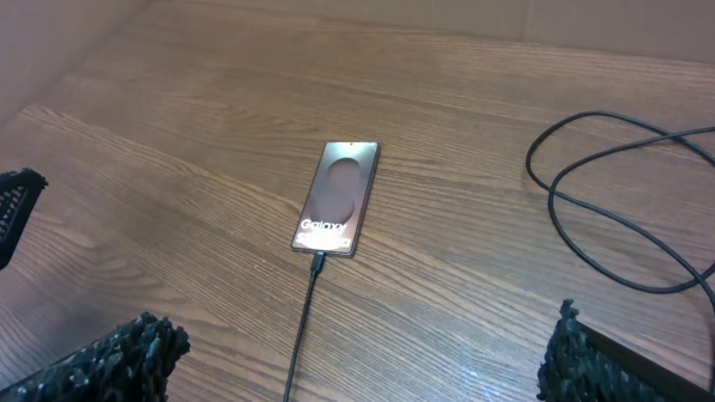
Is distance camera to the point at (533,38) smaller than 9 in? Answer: No
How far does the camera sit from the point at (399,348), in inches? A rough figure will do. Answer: Estimated at 15 in.
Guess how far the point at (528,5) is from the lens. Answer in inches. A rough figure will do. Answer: That's 21 in.
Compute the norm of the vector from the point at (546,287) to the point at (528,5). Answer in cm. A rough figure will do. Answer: The distance is about 40 cm.
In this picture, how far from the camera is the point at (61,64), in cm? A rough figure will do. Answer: 86 cm.
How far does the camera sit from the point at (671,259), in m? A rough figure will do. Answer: 0.36 m, roughly.
